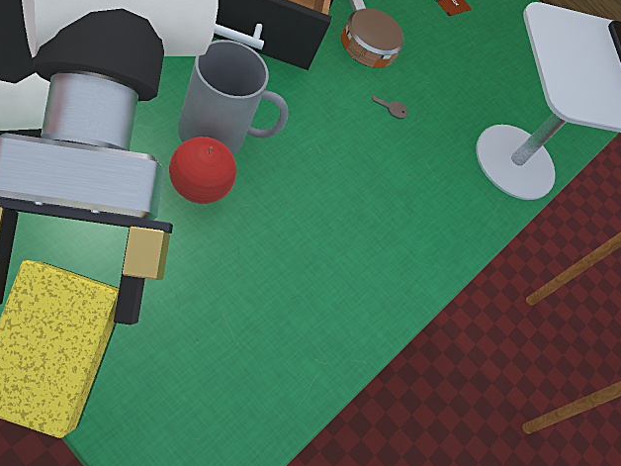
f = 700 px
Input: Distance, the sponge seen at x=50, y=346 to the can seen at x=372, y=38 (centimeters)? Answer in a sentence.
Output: My estimate is 67.9 cm.
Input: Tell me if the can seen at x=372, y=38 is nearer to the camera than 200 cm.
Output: yes
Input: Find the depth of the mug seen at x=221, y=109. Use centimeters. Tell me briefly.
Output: About 74.2 cm.
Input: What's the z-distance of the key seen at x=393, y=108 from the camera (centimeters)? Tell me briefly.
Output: Depth: 95.1 cm.
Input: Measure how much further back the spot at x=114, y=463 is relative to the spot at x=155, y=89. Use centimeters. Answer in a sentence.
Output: That's about 18.0 cm.
